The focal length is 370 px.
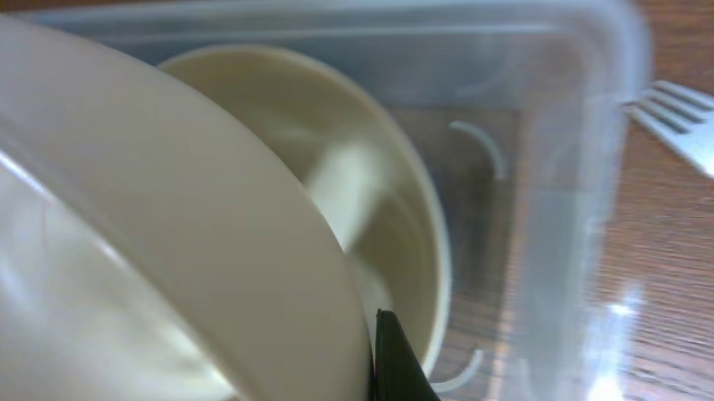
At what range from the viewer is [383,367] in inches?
2.61

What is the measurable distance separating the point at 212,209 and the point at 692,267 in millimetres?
208

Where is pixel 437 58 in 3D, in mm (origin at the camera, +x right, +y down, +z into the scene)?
(43, -76, 198)

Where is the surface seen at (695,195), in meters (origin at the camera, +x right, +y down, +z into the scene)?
(0.152, -0.002, 0.166)

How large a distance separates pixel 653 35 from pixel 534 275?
12.4 cm

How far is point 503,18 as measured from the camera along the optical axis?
0.614ft

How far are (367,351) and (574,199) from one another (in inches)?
5.91

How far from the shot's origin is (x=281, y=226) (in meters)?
0.071

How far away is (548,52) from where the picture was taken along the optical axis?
0.182 metres

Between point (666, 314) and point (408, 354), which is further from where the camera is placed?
point (666, 314)

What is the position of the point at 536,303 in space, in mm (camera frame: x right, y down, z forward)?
(91, 53, 187)

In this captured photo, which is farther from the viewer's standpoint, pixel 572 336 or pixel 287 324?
pixel 572 336

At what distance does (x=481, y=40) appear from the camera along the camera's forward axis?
0.626 ft

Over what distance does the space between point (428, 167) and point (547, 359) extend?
115 millimetres

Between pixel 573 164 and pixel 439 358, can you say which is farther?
pixel 439 358

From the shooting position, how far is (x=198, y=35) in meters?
0.238

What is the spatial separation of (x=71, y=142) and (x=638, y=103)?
0.699 ft

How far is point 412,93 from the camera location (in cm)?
20.3

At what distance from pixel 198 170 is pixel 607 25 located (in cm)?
19.9

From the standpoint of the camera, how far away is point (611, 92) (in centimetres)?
17.5

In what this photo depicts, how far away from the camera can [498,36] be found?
18.8 centimetres
